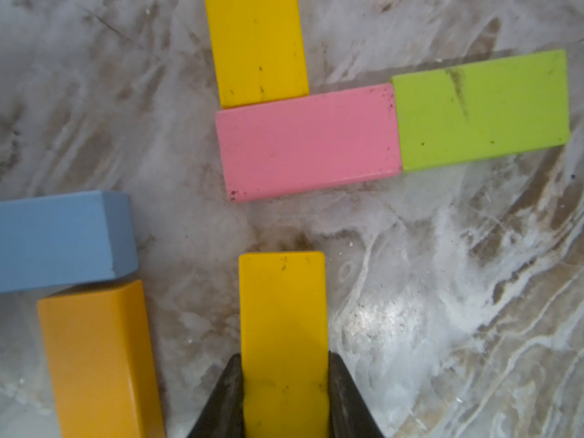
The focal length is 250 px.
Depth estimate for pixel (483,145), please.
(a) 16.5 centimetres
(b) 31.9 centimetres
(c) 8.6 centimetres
(c)

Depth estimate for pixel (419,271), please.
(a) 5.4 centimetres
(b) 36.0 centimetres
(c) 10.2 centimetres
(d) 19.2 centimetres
(c)

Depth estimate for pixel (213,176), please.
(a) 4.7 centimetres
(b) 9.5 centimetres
(b)

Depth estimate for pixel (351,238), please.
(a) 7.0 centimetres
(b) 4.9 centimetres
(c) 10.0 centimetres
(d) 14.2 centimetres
(c)

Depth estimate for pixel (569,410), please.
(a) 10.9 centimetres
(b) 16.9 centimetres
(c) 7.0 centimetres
(a)

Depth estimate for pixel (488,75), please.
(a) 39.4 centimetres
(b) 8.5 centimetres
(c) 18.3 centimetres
(b)

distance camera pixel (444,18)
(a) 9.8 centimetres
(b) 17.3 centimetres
(a)

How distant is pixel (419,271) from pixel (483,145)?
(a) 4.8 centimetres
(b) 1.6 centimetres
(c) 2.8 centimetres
(a)

